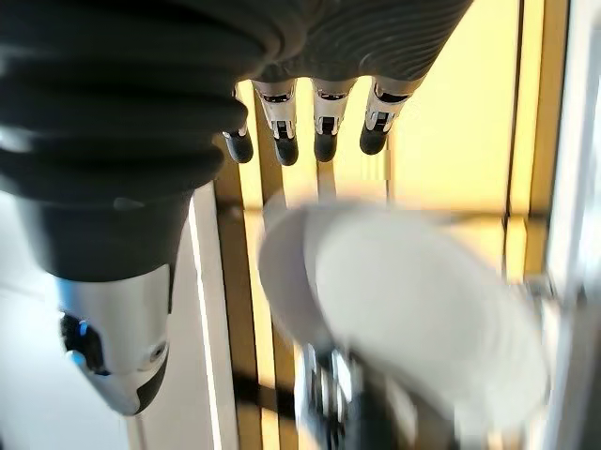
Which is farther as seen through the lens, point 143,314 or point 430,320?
point 430,320

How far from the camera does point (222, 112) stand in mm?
61

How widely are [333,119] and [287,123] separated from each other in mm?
28

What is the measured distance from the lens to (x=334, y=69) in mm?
92

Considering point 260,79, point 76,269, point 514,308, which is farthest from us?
point 514,308

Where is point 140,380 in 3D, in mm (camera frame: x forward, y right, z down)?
(92, -45, 44)

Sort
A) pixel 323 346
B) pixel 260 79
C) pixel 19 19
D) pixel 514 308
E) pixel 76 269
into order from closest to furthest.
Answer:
pixel 19 19
pixel 76 269
pixel 260 79
pixel 514 308
pixel 323 346

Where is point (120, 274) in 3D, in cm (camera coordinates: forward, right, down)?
(7.0, -3.9, 0.8)

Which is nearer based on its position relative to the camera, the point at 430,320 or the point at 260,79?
the point at 260,79

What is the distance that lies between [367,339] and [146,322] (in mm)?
240

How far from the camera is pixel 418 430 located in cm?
23.5

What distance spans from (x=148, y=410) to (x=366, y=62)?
3.847 ft

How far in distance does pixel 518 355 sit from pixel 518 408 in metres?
0.045

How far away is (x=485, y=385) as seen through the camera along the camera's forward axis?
24.2 centimetres

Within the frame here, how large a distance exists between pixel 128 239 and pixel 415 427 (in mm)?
266

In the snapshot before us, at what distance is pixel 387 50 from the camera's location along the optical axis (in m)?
0.080

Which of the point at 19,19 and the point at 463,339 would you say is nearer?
the point at 19,19

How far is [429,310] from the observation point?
24.9 cm

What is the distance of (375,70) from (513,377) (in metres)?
0.258

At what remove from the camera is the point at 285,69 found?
0.314ft

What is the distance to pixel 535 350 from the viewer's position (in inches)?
8.51

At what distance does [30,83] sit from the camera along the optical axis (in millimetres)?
45

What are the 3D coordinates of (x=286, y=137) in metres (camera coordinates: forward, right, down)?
(0.183, 0.000, -0.063)
